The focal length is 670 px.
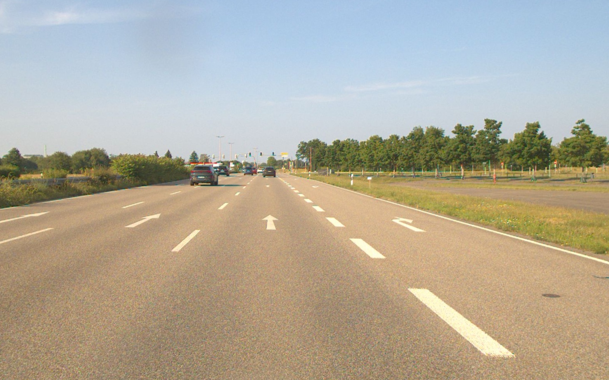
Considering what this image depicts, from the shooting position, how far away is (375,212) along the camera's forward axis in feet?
76.6

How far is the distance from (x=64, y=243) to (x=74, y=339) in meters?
7.38

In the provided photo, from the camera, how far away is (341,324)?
21.7ft

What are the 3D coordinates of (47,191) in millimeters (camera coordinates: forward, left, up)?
(30714, 11993, -89)

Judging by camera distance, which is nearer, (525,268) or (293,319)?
(293,319)

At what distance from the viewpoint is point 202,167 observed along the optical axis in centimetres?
5029

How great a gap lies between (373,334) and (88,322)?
2779 mm

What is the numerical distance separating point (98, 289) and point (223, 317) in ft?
7.04

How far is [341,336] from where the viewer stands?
6167 mm

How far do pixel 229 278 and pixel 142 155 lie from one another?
4654 cm

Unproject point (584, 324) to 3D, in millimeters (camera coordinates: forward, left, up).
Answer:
(6875, -2807, -1292)

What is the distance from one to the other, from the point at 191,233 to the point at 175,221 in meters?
3.41

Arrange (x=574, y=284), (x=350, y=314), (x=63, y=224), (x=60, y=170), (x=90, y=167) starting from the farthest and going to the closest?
(x=90, y=167), (x=60, y=170), (x=63, y=224), (x=574, y=284), (x=350, y=314)

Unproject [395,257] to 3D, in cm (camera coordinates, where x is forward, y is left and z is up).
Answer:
(1169, -158, -112)

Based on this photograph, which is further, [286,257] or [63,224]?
[63,224]

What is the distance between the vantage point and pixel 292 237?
48.5ft

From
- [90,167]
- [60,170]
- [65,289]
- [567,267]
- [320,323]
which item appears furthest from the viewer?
[90,167]

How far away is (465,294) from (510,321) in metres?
1.45

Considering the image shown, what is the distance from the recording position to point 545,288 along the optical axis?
892 centimetres

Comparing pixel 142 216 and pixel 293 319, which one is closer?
pixel 293 319

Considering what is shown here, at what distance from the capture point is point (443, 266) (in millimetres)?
10798

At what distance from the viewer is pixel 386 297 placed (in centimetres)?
813

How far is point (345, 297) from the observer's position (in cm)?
808
